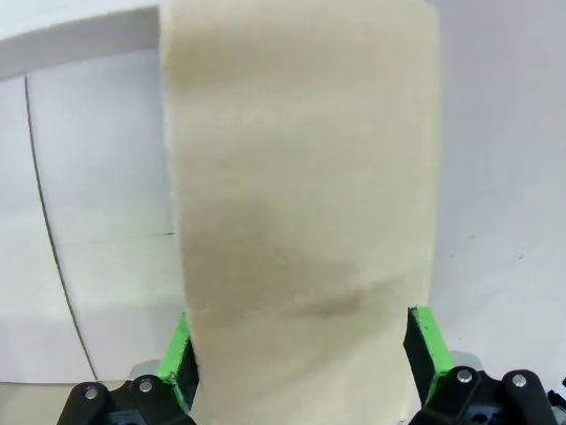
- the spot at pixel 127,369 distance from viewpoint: 11 inches.
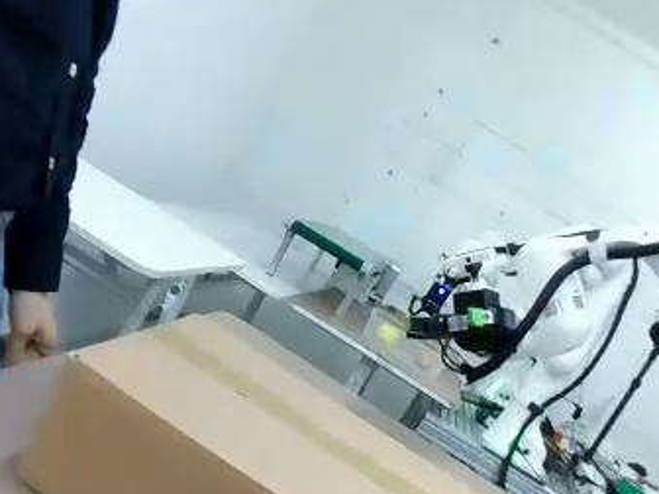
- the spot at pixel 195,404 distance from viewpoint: 18 inches.
